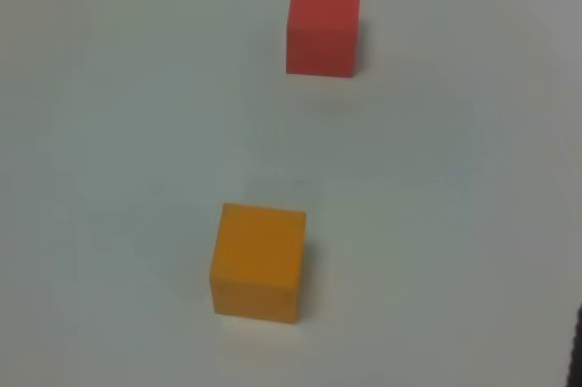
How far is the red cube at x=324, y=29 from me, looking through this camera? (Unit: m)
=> I'd say 0.445 m.
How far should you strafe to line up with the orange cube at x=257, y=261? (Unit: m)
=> Probably 0.020 m right.
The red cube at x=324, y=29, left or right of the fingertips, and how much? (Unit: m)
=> Around 0.065 m right.
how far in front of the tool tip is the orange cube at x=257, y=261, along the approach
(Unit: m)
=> About 0.209 m along the axis.
